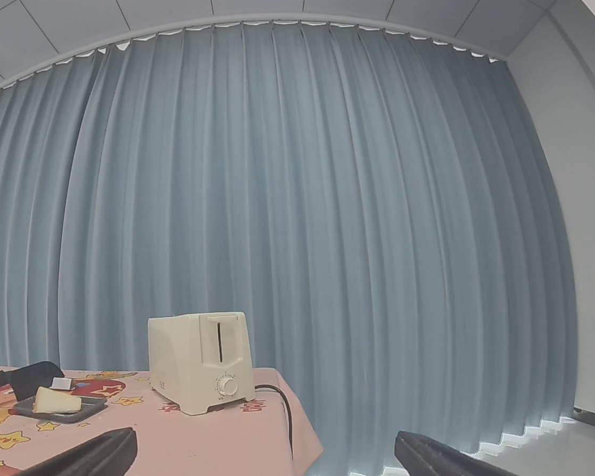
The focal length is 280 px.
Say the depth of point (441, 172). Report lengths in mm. 1552 mm
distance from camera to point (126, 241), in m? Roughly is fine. 1.25 m
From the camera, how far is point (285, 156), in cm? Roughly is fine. 146 cm
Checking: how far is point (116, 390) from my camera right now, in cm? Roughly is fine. 46 cm
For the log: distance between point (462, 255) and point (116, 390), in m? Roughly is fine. 1.64 m
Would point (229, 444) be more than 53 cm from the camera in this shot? no
